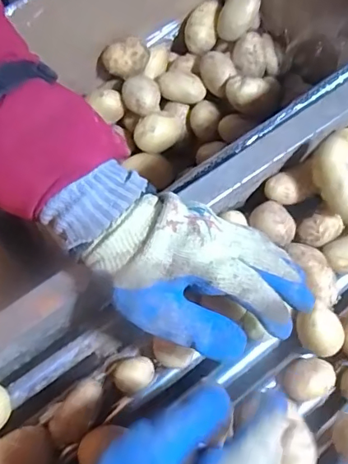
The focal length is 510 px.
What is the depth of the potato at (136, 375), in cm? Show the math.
Edge pixels: (112, 374), (154, 374)
Real size: about 3.5 cm
Size in pixels = 154 - 112 = 42 px
Distance from the camera = focal length * real size / size in pixels = 510 * 3.5 / 42 = 42.5 cm
